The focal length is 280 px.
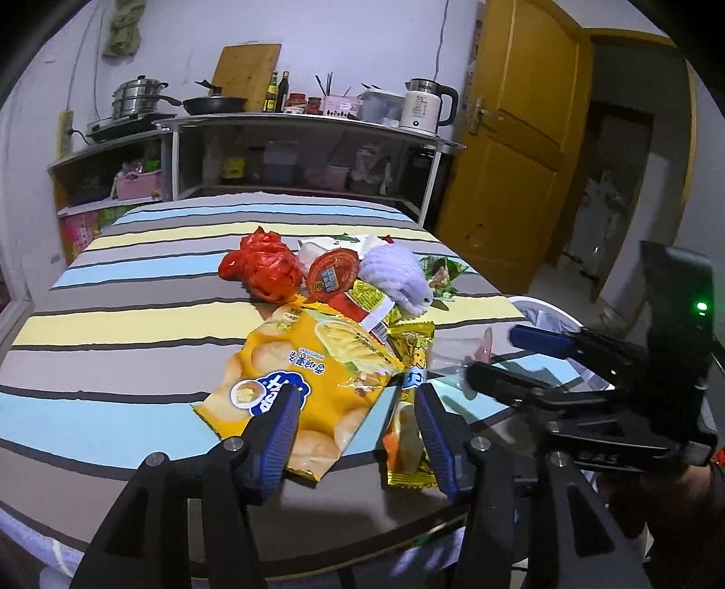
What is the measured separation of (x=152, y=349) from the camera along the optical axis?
164mm

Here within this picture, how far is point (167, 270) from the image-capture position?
0.816 feet

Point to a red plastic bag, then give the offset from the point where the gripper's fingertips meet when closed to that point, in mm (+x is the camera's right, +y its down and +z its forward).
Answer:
(263, 267), offset (-71, -71, 66)

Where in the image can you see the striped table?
[113,317]

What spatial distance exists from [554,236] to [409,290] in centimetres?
297.8

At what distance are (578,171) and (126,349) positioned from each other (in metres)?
3.367

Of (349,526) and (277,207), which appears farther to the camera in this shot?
(277,207)

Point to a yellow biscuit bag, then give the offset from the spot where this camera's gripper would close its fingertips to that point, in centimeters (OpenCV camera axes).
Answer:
(308, 376), offset (-2.9, 0.0, 2.7)

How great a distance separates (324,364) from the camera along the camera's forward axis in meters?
0.161

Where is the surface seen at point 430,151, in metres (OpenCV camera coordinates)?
(0.378, -0.885, 1.268)

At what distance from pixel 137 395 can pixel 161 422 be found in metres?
0.030

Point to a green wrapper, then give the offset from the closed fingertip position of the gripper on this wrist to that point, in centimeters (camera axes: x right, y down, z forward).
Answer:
(442, 271), offset (8.3, -8.0, 13.9)

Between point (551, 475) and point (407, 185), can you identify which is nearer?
point (551, 475)

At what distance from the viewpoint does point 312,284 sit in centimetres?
20.0

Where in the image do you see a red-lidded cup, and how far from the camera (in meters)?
[330,276], 0.205 meters

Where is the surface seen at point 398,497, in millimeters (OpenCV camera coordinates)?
(20, 91, 118)

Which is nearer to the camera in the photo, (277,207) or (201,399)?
(201,399)

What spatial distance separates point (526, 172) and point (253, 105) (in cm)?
135.3

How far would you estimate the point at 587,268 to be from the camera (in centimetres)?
258.0

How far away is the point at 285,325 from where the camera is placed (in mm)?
191

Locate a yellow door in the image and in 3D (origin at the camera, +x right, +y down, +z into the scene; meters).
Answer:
[512, 150], at (0.719, -0.783, 0.993)

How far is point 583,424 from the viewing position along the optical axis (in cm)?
8.6

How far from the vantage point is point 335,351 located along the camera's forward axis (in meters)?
0.166
